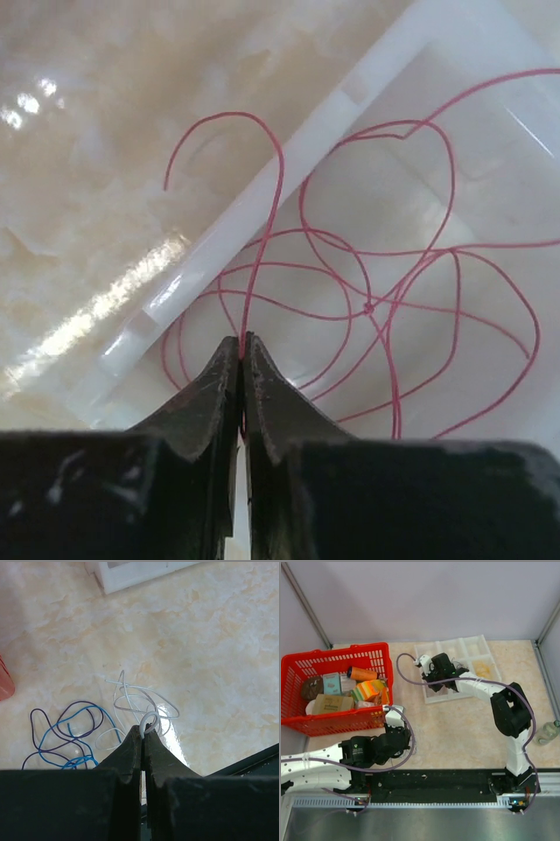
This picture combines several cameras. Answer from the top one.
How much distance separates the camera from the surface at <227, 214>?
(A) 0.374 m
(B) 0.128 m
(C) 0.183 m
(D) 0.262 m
(B)
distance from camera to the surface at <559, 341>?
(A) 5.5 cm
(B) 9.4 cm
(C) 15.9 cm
(C)
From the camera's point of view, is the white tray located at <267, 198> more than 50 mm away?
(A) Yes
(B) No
(A)
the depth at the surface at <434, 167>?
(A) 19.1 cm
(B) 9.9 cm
(A)
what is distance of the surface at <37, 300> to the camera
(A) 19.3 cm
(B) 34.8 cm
(A)
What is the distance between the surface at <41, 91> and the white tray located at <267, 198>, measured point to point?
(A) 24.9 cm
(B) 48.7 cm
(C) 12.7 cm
(C)
